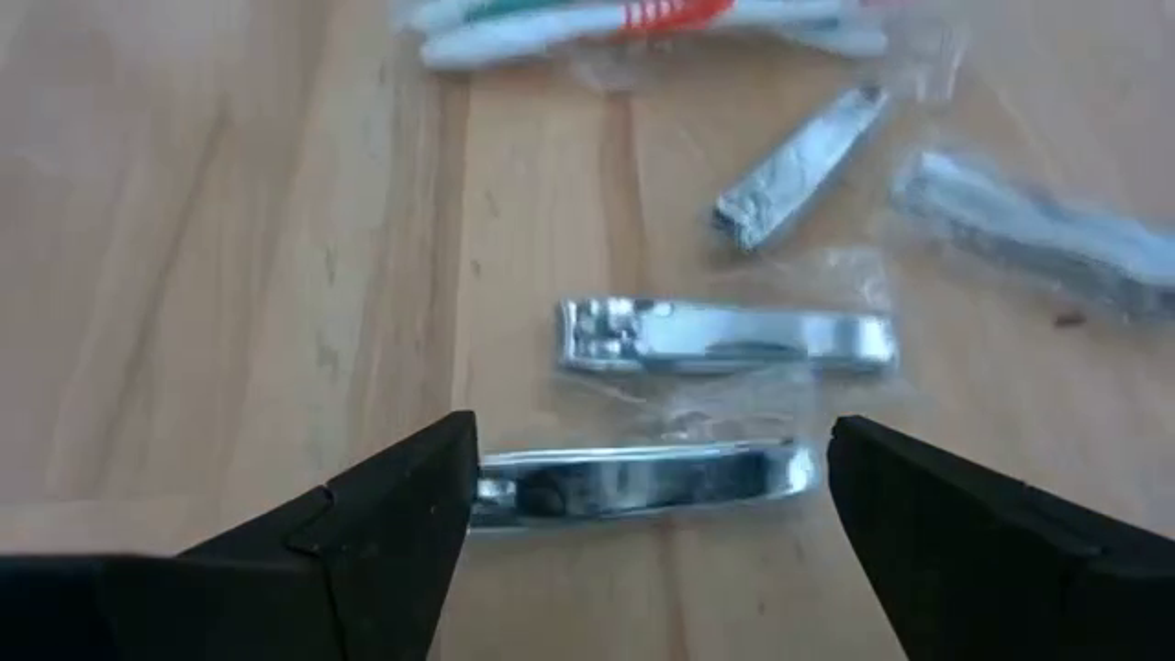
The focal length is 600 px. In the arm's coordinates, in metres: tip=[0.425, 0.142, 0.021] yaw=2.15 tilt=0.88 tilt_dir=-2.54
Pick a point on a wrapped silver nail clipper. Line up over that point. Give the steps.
Wrapped silver nail clipper: at (632, 481)
Where the gripper would land: (646, 445)
Gap right in the picture ~ -0.004 m
Gap up in the picture ~ -0.007 m
Picture right, in the arm's axes = (cos(yaw), sin(yaw)) = (cos(2.15), sin(2.15)) = (-0.547, 0.837)
Picture up, in the arm's axes = (-sin(yaw), cos(yaw)) = (-0.837, -0.547)
Move = gap right * picture right + gap up * picture up = -0.004 * (-0.547, 0.837) + (-0.007) * (-0.837, -0.547) = (0.008, 0.000) m
Goal = tip + move = (0.425, 0.142) + (0.008, 0.000) = (0.433, 0.142) m
Distance to move = sqrt(0.008**2 + 0.000**2) = 0.008 m
Lined up already (within 0.02 m)? 0.008 < 0.02, so yes
